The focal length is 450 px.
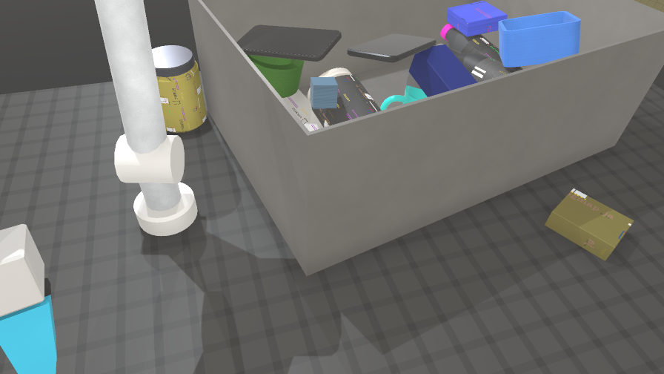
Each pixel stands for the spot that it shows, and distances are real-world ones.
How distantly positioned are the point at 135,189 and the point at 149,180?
13.8 centimetres

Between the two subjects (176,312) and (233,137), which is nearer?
(176,312)

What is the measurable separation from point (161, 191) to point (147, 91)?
0.430ft

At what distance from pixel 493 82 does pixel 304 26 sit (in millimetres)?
408

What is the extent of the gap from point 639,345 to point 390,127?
38.3 centimetres

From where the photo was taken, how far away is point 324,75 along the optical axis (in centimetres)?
60.5

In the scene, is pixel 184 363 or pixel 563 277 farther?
pixel 563 277

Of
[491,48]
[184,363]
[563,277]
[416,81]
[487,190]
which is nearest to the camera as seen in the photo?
[184,363]

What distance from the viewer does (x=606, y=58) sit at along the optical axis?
0.587m

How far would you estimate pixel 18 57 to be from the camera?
7.334 feet

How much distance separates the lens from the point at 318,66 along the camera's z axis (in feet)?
2.836

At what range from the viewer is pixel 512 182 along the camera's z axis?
0.683 meters

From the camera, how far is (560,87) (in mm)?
577

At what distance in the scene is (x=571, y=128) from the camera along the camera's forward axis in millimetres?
664

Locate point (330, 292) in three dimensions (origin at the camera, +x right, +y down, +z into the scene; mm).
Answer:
(-1, 128, 549)

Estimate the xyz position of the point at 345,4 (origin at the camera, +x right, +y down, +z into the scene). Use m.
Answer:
(0.025, -0.326, 0.808)

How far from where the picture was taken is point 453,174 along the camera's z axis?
0.583 meters
